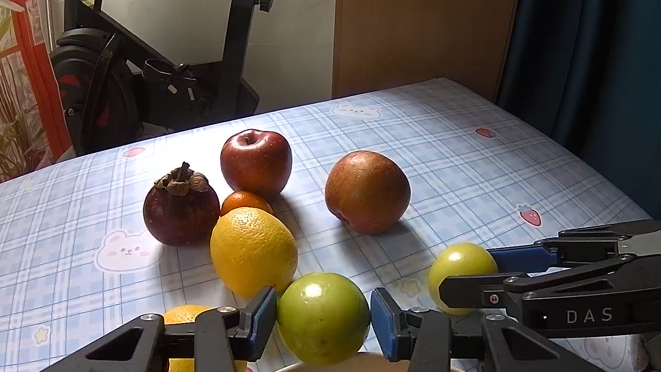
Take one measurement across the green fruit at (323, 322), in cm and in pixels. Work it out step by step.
Physical size ≈ 4.0 cm
Edge pixels: (323, 272), (323, 366)
Size in the image = 366 - 272 = 94 px
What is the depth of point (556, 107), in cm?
50.2
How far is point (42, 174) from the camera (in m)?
0.349
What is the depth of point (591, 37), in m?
0.371
